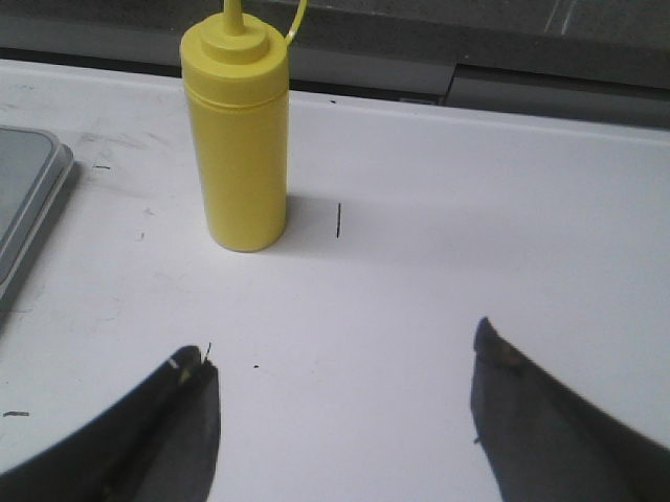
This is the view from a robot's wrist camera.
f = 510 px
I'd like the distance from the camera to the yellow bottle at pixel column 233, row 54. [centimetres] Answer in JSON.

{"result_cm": 27.7}

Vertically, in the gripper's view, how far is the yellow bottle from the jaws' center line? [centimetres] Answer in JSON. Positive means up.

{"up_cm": 6.6}

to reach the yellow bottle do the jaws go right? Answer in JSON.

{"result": false}

